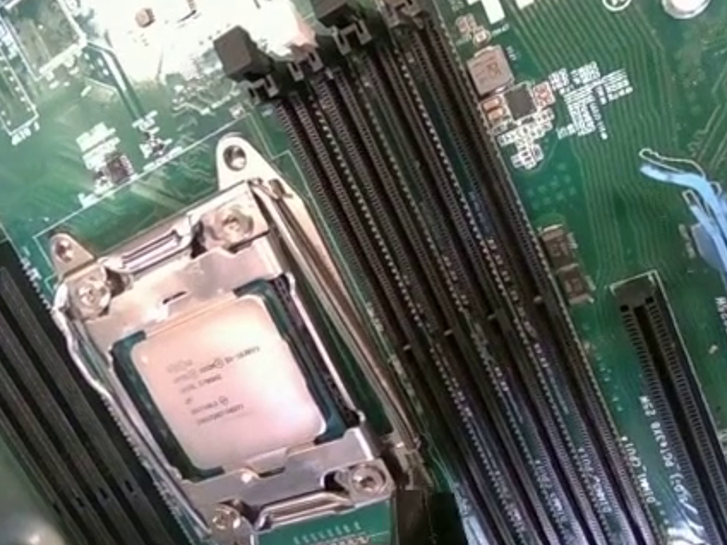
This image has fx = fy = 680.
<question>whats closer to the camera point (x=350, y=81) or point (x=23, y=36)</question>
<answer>point (x=350, y=81)</answer>
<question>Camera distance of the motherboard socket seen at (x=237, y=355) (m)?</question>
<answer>0.160</answer>
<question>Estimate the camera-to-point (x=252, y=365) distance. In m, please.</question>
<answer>0.160</answer>
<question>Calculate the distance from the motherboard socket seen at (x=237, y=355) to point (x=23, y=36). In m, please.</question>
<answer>0.089</answer>
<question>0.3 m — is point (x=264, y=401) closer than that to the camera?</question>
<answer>Yes</answer>
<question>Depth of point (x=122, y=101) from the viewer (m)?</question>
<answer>0.159</answer>
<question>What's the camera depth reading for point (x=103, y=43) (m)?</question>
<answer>0.156</answer>
